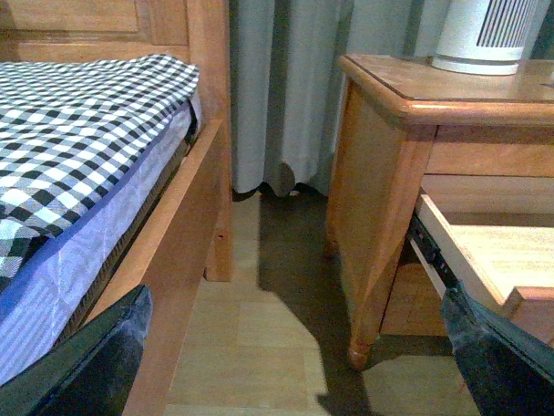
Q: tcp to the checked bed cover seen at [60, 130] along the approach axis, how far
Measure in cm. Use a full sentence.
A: Moving straight along its axis, the tool tip reaches the level of the checked bed cover seen at [60, 130] after 21.7 centimetres.
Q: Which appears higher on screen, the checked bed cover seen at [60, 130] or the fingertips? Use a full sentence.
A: In the shot, the checked bed cover seen at [60, 130] appears higher than the fingertips.
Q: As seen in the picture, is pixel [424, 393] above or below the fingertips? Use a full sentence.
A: In the picture, pixel [424, 393] is below the fingertips.
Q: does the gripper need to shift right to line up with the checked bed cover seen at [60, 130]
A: Nope.
